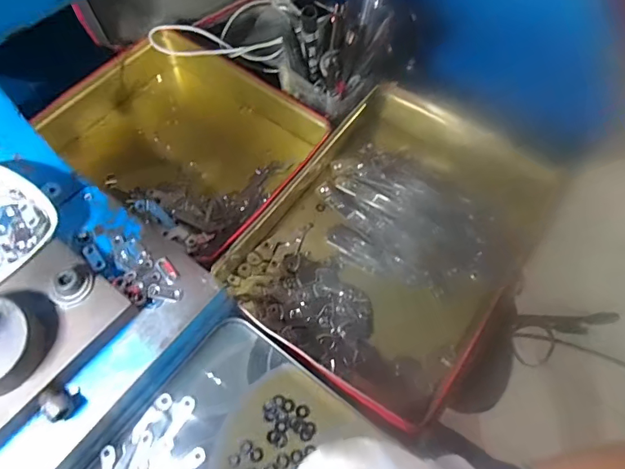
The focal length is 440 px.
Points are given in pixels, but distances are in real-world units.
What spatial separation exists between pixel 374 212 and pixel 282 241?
0.108 m

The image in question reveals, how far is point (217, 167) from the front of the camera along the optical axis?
1.644 feet

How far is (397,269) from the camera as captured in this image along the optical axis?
1.496ft

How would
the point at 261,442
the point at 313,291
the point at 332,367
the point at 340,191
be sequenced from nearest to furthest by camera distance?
1. the point at 261,442
2. the point at 332,367
3. the point at 313,291
4. the point at 340,191

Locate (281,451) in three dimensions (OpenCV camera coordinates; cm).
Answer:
(-2.3, 16.4, 33.2)

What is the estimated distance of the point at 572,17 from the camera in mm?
1867

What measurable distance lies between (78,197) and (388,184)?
31.5cm

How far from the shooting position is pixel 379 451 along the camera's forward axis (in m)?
0.233

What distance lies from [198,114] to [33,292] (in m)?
0.309

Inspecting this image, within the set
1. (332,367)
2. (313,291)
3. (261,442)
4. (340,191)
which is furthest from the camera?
(340,191)

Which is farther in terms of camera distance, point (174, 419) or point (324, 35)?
point (324, 35)

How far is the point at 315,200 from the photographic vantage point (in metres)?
0.489

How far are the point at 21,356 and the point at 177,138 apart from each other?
1.037 ft

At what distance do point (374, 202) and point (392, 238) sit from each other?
0.048 metres

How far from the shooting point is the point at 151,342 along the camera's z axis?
316 mm

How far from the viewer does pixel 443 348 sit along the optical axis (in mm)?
412

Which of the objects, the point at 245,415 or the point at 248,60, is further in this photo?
the point at 248,60

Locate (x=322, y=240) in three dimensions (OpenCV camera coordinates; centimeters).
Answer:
(1.1, 0.7, 46.6)

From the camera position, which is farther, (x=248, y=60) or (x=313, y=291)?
(x=248, y=60)

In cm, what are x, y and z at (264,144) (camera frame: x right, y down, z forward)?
(-5.6, -10.6, 51.6)

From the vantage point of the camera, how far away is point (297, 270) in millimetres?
447

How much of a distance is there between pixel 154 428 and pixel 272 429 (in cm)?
8.9

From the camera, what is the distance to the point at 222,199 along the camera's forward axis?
47.6cm
